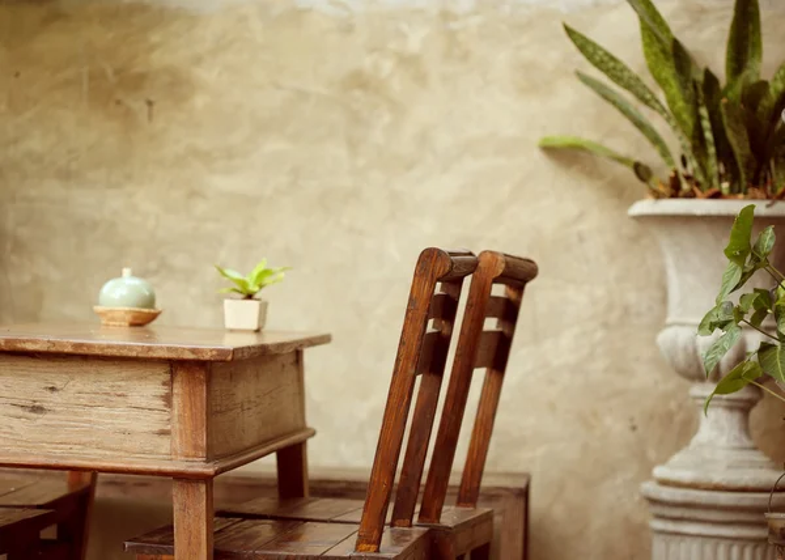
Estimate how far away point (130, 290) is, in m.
3.109
